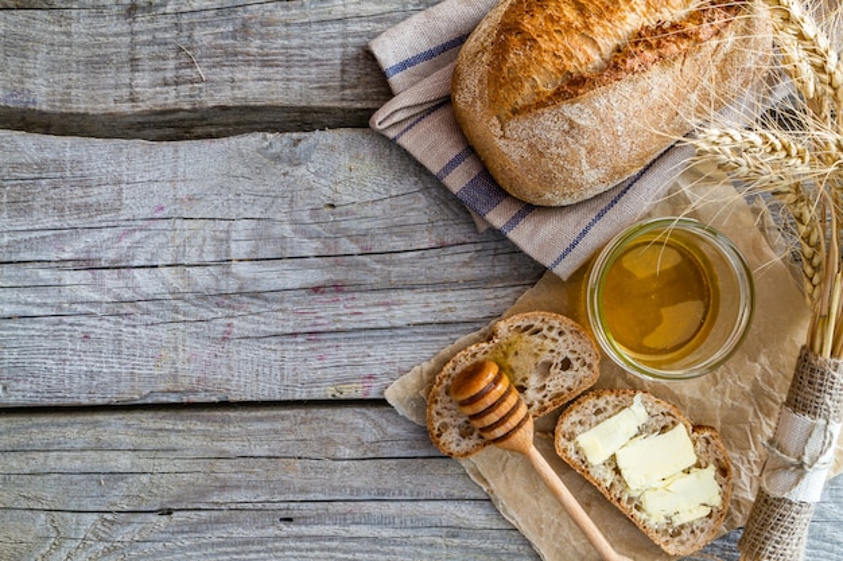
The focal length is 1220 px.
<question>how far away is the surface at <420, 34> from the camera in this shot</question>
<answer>63.6 cm.</answer>
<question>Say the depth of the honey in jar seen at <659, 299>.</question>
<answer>62.3 cm.</answer>
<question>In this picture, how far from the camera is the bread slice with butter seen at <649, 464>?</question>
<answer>64.0 cm.</answer>
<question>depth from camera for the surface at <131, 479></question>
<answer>66.6 cm.</answer>
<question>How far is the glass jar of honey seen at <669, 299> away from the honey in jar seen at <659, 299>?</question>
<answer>0.6 cm.</answer>
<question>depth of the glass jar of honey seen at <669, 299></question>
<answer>62.4 cm.</answer>
